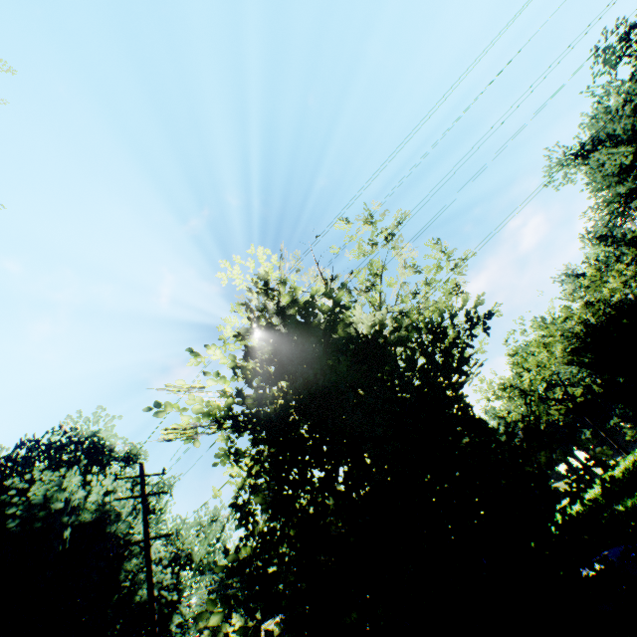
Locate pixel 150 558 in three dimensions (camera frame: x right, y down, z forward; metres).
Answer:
(-6.02, 8.63, 11.43)

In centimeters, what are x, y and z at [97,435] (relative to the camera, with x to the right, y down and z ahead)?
(-2079, 1098, 2991)

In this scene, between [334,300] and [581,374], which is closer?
[334,300]

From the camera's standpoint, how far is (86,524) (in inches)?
737

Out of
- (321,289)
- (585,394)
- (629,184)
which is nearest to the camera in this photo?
(321,289)

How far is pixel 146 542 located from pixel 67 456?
25121mm

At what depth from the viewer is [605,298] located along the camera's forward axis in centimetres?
3984

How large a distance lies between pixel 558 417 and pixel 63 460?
76216mm

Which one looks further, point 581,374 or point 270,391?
point 581,374

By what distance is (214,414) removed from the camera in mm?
3832

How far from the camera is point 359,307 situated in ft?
15.0

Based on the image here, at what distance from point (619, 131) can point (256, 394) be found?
58876mm

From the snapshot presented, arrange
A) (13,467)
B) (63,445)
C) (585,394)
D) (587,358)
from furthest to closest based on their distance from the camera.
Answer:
(585,394) > (587,358) > (63,445) > (13,467)

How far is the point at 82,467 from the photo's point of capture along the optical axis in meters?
29.2

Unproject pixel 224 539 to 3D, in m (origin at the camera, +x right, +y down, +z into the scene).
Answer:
(-8.06, 18.98, 27.30)

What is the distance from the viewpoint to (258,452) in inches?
135

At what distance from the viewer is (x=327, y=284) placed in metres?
22.0

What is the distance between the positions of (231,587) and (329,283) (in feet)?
291

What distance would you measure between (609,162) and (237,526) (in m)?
53.8

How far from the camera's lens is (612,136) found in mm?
35938

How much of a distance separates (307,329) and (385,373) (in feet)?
4.49

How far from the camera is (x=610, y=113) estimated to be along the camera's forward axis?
40.6m

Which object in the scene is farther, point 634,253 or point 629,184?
point 634,253
